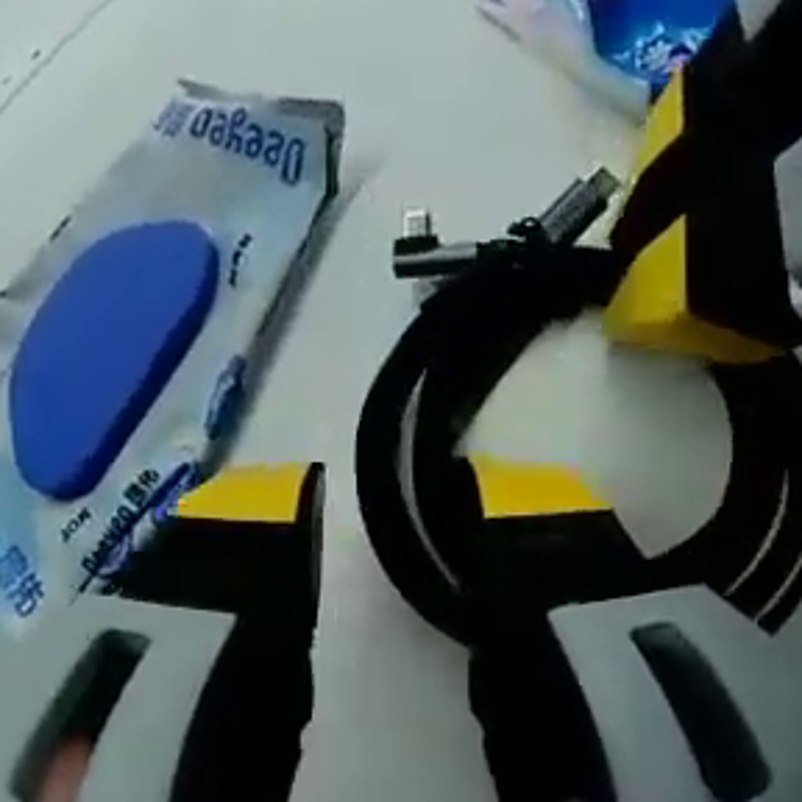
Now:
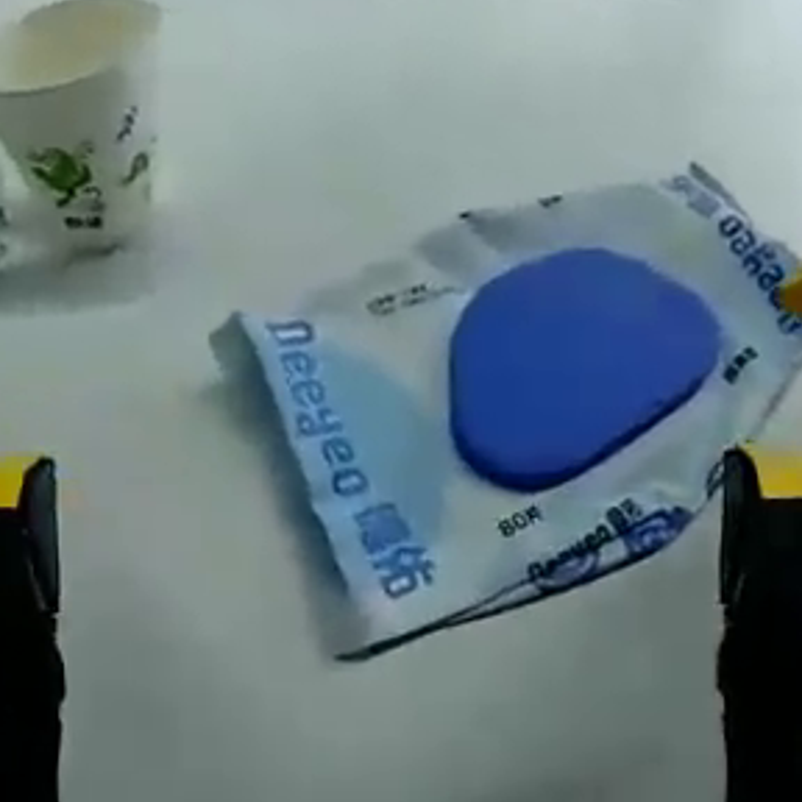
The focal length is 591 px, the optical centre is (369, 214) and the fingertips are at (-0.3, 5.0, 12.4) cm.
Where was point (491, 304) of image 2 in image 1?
[28, 351]
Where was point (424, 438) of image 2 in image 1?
[18, 486]
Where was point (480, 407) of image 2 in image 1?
[30, 444]
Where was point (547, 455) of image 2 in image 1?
[71, 460]
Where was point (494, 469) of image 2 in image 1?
[49, 488]
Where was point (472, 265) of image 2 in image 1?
[16, 329]
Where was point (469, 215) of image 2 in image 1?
[5, 292]
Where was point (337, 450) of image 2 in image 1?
out of view
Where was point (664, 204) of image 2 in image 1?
[150, 150]
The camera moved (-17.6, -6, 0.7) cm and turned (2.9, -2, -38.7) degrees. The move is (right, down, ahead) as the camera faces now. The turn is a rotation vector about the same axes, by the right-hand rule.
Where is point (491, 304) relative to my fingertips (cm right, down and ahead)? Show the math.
Same point in image 1: (28, 351)
Lens distortion: too large to triangulate
Depth by eye: about 19.5 cm
Right of the camera: about 4.1 cm
Down from the camera: about 3.1 cm
From the fingertips = (right, down, depth) - fingertips = (4.1, 3.1, 19.5) - (-0.3, 5.0, 12.4) = (4.4, -1.9, 7.1) cm
Between the fingers? no
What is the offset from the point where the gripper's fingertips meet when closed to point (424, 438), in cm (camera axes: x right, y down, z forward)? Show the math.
Same point in image 1: (18, 486)
Lens distortion: too large to triangulate
Depth by eye: about 16.6 cm
Right of the camera: about 1.6 cm
Down from the camera: about 6.6 cm
From the fingertips = (right, down, depth) - fingertips = (1.6, 6.6, 16.6) - (-0.3, 5.0, 12.4) = (1.9, 1.6, 4.2) cm
Between the fingers? no
